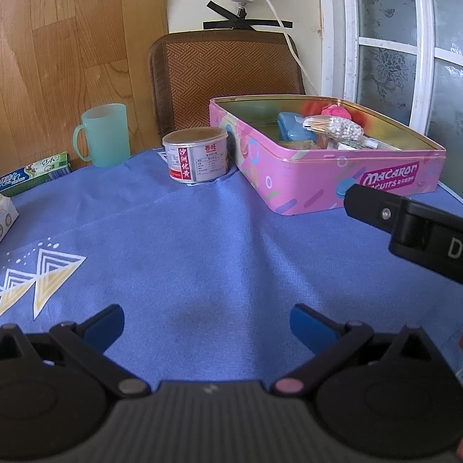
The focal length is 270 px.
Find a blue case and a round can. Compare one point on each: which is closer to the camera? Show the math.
Blue case: pixel (292, 130), depth ≈ 35.3 cm
Round can: pixel (194, 154), depth ≈ 28.9 cm
Comparison: 28.9 < 35.3
Answer: round can
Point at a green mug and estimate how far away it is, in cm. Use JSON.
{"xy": [104, 135], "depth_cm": 37.6}
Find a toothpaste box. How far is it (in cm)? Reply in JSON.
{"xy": [32, 175], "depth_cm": 37.9}
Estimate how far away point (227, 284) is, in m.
0.186
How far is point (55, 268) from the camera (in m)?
0.212
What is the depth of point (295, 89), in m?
0.514
